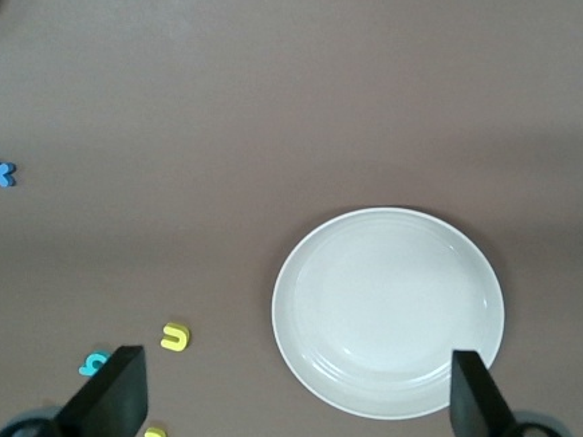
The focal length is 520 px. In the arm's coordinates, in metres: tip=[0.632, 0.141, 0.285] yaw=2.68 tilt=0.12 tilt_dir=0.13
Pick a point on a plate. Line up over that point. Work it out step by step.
Plate: pixel (385, 290)
Spot straight below the gripper: (355, 180)
Gap right in the image ≈ 0.026 m
Gap up in the image ≈ -0.099 m
Image right, in the arm's axes = (cos(yaw), sin(yaw)) = (cos(2.68), sin(2.68)) = (-0.895, 0.445)
Image up, in the arm's axes = (-sin(yaw), cos(yaw)) = (-0.445, -0.895)
Move = gap right × image right + gap up × image up = 0.026 × (-0.895, 0.445) + (-0.099) × (-0.445, -0.895) = (0.021, 0.100) m
New position = tip + move = (0.632, 0.141) + (0.021, 0.100) = (0.653, 0.241) m
Distance to move = √(0.021² + 0.100²) = 0.102 m
Already lined up (within 0.02 m)? 0.102 ≥ 0.02, so no
